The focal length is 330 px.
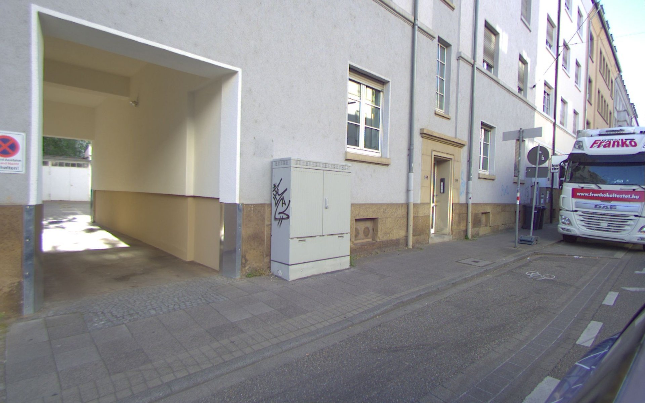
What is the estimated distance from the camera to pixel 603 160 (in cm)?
1031

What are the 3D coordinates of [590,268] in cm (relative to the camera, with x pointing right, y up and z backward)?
(579, -146, -708)

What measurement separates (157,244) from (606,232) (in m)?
12.6

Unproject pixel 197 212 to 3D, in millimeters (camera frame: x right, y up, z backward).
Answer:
(-2304, -266, -6340)

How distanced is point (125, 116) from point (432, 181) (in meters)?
8.69

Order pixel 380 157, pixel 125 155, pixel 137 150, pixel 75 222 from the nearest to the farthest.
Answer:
1. pixel 380 157
2. pixel 137 150
3. pixel 125 155
4. pixel 75 222

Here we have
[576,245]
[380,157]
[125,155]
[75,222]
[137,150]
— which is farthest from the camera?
[75,222]

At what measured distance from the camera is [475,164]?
11.1m

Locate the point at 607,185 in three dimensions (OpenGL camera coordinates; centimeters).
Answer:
(872, 36, -1006)

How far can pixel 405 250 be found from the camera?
25.4 feet

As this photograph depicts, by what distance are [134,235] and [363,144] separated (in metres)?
6.44

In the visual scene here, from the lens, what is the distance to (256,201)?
5.32 m

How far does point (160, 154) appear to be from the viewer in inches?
284

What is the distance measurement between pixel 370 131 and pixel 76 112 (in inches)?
427

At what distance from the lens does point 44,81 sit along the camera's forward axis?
372 centimetres

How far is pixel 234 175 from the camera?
16.9 ft

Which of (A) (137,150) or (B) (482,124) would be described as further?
(B) (482,124)

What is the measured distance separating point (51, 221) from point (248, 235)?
11068mm

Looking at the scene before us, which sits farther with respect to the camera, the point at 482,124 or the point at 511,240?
the point at 482,124

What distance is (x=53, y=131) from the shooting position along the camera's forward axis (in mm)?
11628

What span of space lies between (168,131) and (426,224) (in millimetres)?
6663

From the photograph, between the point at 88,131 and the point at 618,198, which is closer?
the point at 618,198

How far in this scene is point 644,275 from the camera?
21.6 ft
